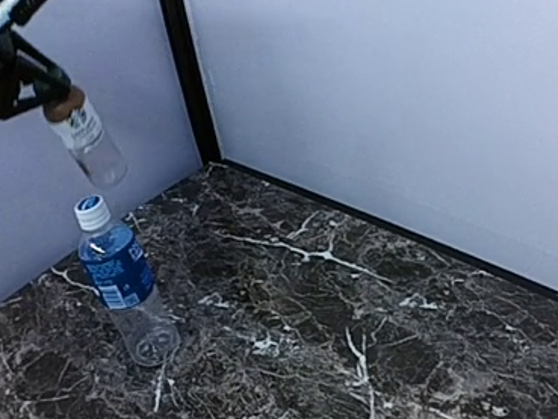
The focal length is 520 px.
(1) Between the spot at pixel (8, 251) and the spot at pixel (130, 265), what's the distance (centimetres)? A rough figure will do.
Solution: 39 centimeters.
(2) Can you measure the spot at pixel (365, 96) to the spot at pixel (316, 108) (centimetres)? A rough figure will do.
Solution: 10 centimeters.
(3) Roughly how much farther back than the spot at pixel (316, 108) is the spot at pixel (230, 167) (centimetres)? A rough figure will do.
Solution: 20 centimeters.
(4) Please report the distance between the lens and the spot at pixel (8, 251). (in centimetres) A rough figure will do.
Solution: 76 centimeters.
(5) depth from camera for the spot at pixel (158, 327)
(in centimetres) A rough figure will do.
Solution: 55 centimeters.
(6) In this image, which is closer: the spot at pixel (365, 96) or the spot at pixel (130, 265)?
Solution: The spot at pixel (130, 265).
